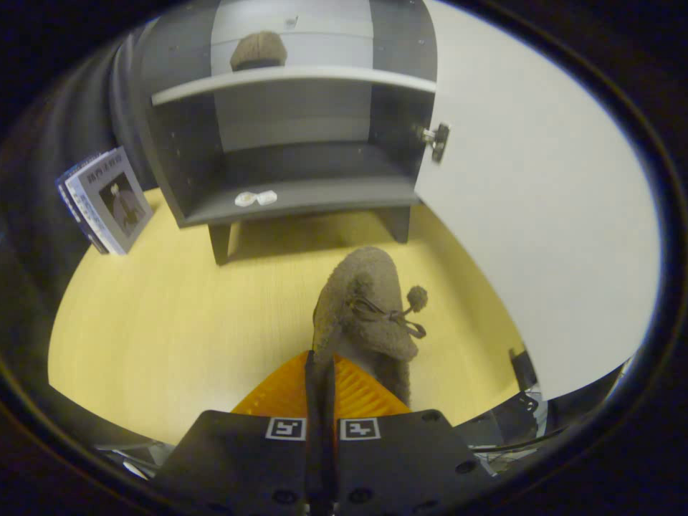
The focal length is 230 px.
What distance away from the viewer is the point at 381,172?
1.271 feet

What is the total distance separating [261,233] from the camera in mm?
421

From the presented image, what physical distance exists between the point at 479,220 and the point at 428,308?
17.4cm

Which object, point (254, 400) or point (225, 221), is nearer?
point (254, 400)

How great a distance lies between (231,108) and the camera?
38.2cm

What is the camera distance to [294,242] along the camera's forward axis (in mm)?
409

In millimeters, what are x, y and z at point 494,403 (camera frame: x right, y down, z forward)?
(227, 235, 220)

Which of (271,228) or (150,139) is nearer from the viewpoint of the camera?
(150,139)

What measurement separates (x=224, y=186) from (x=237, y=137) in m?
0.24

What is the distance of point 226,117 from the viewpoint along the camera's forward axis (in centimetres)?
39.6

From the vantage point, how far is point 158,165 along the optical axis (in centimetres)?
18.9

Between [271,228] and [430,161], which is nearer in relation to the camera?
[430,161]

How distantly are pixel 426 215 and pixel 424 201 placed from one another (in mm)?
194

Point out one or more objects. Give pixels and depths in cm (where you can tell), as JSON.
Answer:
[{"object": "book", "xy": [106, 201]}, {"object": "yellow table", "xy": [167, 337], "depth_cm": 25.8}, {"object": "brown fuzzy shoe", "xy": [369, 308]}, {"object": "dark grey shoe cabinet", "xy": [289, 143], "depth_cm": 49.2}]

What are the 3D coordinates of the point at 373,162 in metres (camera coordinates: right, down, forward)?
(0.059, -0.212, 0.419)

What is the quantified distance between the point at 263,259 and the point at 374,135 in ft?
1.40

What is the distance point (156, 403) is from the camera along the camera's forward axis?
0.18 metres

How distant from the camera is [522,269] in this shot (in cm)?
17.6
